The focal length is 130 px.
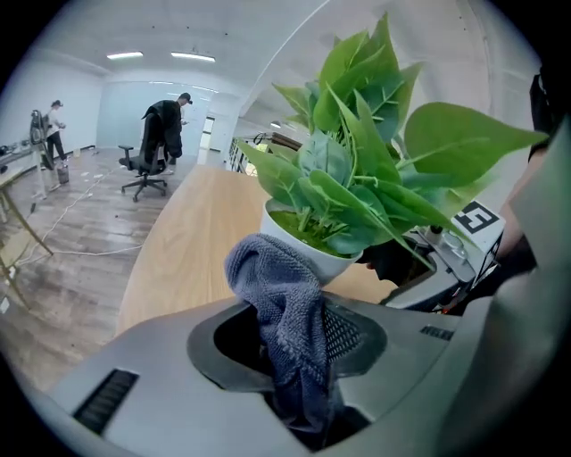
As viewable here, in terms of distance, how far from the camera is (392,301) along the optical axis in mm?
103

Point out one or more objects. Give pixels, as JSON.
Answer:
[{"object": "cloth", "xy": [288, 320]}, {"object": "pot", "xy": [335, 261]}]
